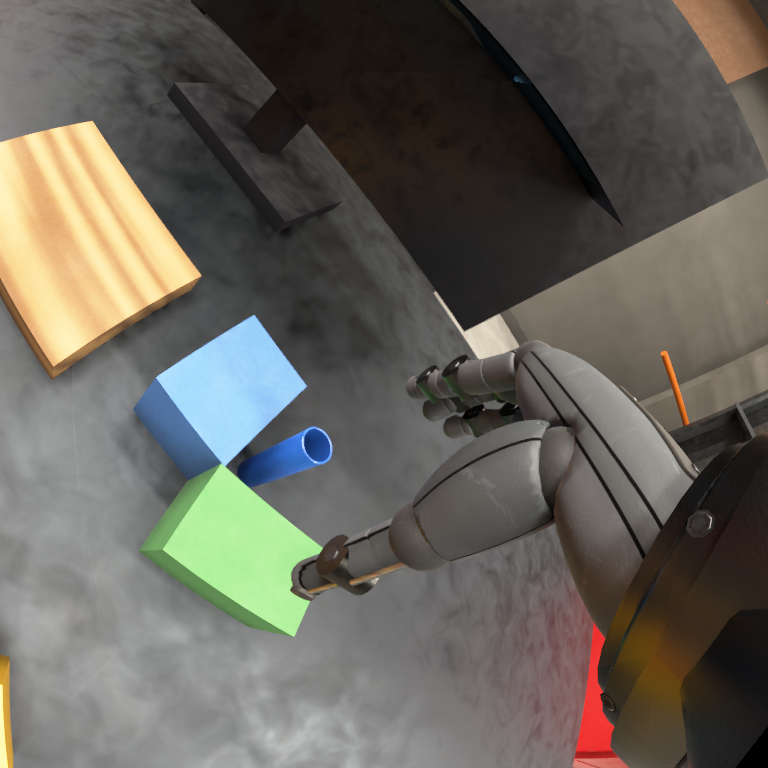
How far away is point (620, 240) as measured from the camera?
0.456m

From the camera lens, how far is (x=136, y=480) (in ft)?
0.994

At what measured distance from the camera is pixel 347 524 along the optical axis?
0.470m

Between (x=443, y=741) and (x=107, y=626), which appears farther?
(x=443, y=741)

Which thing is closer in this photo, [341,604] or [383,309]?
[341,604]

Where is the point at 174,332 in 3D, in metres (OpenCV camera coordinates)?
(-0.227, -0.056, 0.387)

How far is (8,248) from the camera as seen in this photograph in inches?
9.15

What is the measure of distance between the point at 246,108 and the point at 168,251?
42.3 cm

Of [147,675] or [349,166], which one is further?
[349,166]

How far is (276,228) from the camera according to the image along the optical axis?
1.851 ft

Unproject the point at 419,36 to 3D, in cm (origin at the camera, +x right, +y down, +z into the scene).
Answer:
(4.8, -47.0, 39.2)

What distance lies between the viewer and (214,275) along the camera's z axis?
17.92 inches

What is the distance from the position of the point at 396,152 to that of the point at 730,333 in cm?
467.2

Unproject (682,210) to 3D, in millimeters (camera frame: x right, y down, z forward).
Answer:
(404, -235, 395)

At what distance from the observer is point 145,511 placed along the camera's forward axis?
29.8 cm

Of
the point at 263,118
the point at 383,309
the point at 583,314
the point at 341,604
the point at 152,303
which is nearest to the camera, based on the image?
the point at 152,303

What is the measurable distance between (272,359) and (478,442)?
12.66 inches

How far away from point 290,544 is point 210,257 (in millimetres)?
362

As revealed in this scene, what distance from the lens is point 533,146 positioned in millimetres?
434

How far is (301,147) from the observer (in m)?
0.731

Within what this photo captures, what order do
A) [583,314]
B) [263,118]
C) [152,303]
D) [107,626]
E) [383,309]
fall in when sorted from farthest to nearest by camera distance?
[583,314]
[383,309]
[263,118]
[152,303]
[107,626]

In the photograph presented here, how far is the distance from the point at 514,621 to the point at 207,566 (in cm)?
66.0

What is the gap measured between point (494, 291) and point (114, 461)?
1.748ft
